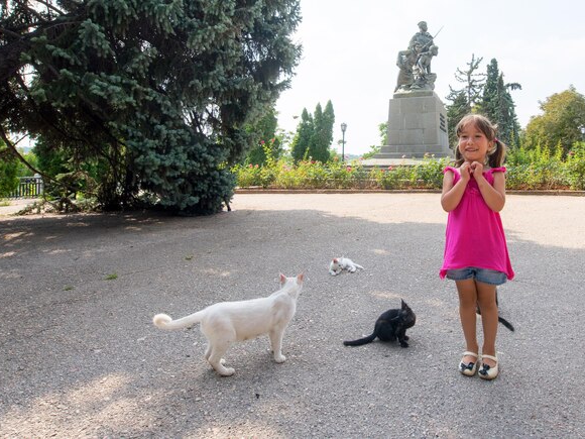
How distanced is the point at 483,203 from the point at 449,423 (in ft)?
4.07

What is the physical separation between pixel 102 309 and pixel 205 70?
17.1ft

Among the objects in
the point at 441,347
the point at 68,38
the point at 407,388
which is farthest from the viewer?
the point at 68,38

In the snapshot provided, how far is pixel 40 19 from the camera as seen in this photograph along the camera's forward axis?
8.19 m

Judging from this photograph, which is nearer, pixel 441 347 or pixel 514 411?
pixel 514 411

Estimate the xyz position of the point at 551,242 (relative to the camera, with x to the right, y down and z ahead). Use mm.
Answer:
(3925, 352, 6687)

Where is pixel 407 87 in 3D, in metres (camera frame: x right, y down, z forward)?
(5.47, -6.26, 20.80)

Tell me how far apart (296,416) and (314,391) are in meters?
0.28

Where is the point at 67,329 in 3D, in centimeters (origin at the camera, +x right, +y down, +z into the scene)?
(-184, 90, 354)

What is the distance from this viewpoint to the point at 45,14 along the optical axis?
27.9 feet

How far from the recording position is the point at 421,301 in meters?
4.14

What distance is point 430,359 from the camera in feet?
9.62

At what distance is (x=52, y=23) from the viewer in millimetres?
7391

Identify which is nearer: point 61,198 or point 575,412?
point 575,412

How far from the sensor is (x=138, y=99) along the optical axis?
285 inches

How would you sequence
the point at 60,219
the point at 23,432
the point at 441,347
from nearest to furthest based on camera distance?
the point at 23,432
the point at 441,347
the point at 60,219

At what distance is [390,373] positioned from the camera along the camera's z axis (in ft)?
9.00

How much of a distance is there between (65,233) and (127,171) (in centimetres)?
291

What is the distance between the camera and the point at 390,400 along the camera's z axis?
244 cm

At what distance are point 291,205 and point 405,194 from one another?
4476 millimetres

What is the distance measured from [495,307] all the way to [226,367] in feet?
5.62

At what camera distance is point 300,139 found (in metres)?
44.5
